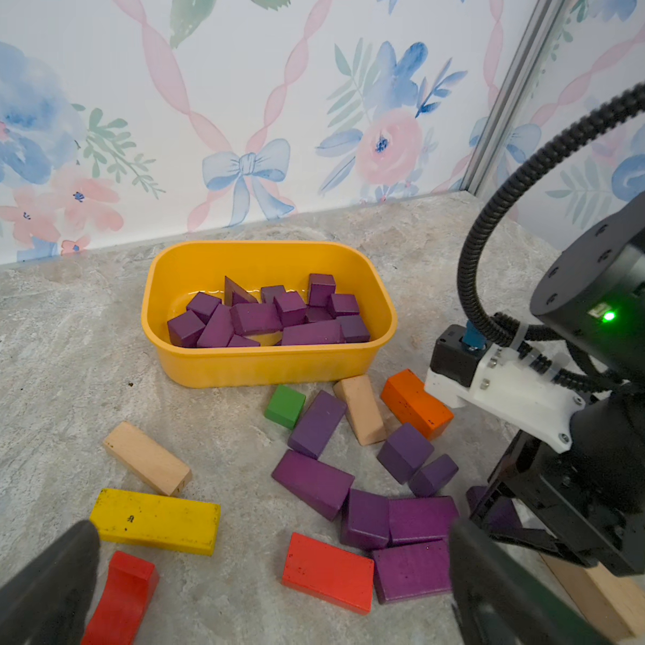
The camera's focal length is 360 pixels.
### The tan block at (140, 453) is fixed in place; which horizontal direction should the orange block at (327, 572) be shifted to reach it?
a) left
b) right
a) left

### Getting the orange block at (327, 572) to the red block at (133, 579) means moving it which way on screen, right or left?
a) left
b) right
a) left

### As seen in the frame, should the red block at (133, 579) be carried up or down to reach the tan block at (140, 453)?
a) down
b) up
b) up

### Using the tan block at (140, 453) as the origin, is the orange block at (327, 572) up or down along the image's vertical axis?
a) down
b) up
a) down

